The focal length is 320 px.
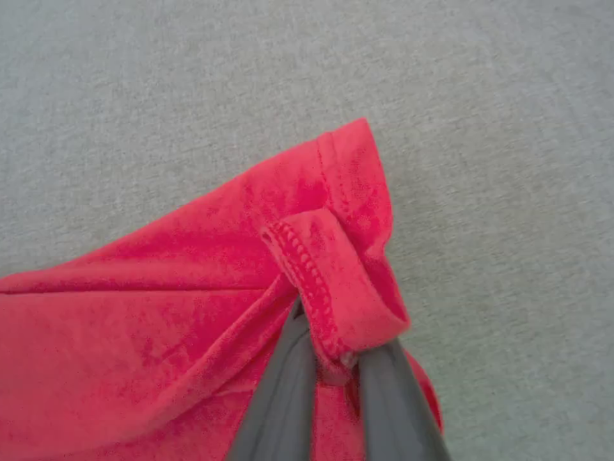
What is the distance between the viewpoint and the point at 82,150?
168 millimetres

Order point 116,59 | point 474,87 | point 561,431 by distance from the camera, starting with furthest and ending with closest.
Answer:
1. point 116,59
2. point 474,87
3. point 561,431

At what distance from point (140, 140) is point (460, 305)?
0.169 meters

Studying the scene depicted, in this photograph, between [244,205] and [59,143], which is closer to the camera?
[244,205]

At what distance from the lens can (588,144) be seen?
0.444ft

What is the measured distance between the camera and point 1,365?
0.441 feet

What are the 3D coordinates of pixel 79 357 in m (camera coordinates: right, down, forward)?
(-0.090, 0.050, 0.132)

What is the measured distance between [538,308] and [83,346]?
0.610 ft

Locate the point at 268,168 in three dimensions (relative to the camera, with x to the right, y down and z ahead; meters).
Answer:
(-0.016, -0.025, 0.131)

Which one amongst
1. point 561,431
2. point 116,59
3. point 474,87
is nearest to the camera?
point 561,431

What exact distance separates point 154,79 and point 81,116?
4.3 centimetres

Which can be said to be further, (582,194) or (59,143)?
(59,143)

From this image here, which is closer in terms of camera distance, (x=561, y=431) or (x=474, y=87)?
(x=561, y=431)

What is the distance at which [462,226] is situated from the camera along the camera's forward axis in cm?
13.3

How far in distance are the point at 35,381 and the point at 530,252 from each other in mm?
210

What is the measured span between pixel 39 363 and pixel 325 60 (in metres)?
0.187

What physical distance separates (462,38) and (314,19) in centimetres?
8.3

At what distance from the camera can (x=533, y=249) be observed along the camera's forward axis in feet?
0.417

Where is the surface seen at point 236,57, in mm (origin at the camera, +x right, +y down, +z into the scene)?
(-38, -94, 175)

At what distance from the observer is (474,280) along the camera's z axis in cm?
12.8

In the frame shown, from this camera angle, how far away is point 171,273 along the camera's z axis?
5.45 inches

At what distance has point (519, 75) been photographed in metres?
0.150

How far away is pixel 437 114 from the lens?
5.83 inches
